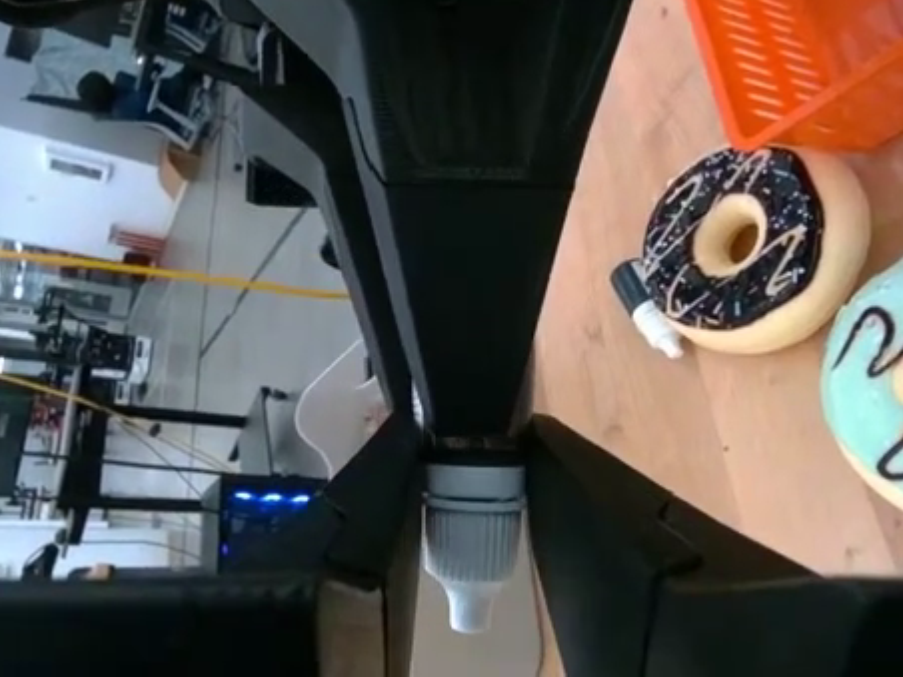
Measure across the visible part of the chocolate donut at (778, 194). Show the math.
True size ≈ 7.7 cm
Edges: (644, 250), (864, 250)
Apparent size = 864 - 644 = 220 px
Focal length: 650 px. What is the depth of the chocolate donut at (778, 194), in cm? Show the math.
Distance from the camera = focal length × true size / apparent size = 650 × 7.7 / 220 = 22.8 cm
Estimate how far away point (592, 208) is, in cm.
34.3
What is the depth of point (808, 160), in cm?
21.7
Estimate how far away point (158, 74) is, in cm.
440.9
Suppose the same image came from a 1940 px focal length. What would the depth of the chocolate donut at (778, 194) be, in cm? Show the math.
Distance from the camera = focal length × true size / apparent size = 1940 × 7.7 / 220 = 67.9 cm
